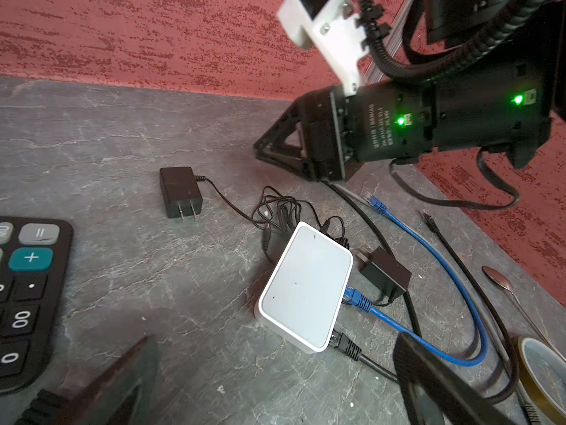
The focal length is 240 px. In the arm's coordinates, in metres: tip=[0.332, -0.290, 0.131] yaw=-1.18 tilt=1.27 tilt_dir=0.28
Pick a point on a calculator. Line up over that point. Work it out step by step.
Calculator: at (3, 257)
Where the gripper would land: (218, 405)
Gap right in the image ≈ -0.170 m
Gap up in the image ≈ 0.071 m
Image right, in the arm's axes = (cos(yaw), sin(yaw)) = (cos(-1.18), sin(-1.18)) = (0.381, -0.925)
Image up, in the arm's axes = (-sin(yaw), cos(yaw)) = (0.925, 0.381)
Move = gap right × image right + gap up × image up = -0.170 × (0.381, -0.925) + 0.071 × (0.925, 0.381) = (0.001, 0.184) m
Target = tip + move = (0.332, -0.290) + (0.001, 0.184) = (0.333, -0.106) m
Length of the move = √(0.001² + 0.184²) = 0.184 m
Lined up before the move (within 0.02 m)? 0.184 ≥ 0.02, so no
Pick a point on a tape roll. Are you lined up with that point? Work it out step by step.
Tape roll: at (527, 343)
Where the gripper would land: (218, 405)
Gap right in the image ≈ 0.391 m
Gap up in the image ≈ 0.073 m
Image right, in the arm's axes = (cos(yaw), sin(yaw)) = (cos(-1.18), sin(-1.18)) = (0.381, -0.925)
Image up, in the arm's axes = (-sin(yaw), cos(yaw)) = (0.925, 0.381)
Move = gap right × image right + gap up × image up = 0.391 × (0.381, -0.925) + 0.073 × (0.925, 0.381) = (0.216, -0.334) m
Target = tip + move = (0.332, -0.290) + (0.216, -0.334) = (0.548, -0.624) m
Length of the move = √(0.216² + (-0.334)²) = 0.398 m
Lined up (within 0.02 m)? 0.398 ≥ 0.02, so no
